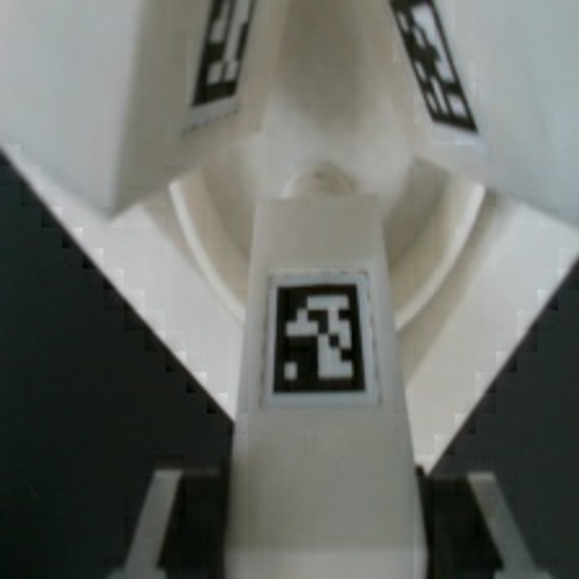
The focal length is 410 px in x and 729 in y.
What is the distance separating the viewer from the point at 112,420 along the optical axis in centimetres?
19.3

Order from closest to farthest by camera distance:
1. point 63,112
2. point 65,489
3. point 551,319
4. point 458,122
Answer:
1. point 63,112
2. point 458,122
3. point 551,319
4. point 65,489

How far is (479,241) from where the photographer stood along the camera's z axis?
125mm

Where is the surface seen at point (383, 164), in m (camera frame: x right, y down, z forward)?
(0.031, -0.024, 0.142)

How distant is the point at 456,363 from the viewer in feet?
0.443

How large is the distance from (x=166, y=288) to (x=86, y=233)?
28 mm

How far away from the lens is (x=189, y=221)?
0.439ft

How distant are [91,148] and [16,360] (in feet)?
0.533

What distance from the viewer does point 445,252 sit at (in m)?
0.134

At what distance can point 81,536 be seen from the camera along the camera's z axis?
0.698ft

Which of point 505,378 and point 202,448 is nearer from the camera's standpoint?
point 505,378

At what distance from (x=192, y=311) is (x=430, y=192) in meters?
0.085

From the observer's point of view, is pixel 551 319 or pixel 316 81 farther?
pixel 551 319

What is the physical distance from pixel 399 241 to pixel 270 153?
0.050 m

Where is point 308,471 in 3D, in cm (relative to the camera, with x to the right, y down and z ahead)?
(0.3, 1.8, 7.1)

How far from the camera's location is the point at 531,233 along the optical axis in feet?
0.401

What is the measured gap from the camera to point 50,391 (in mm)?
192

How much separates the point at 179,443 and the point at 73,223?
0.080 meters

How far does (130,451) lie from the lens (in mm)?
196

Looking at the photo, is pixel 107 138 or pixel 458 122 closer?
pixel 107 138

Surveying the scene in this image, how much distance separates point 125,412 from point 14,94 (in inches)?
5.59

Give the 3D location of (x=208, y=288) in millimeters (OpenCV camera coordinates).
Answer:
(-29, 1, 138)

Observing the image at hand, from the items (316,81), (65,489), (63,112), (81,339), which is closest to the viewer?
(63,112)
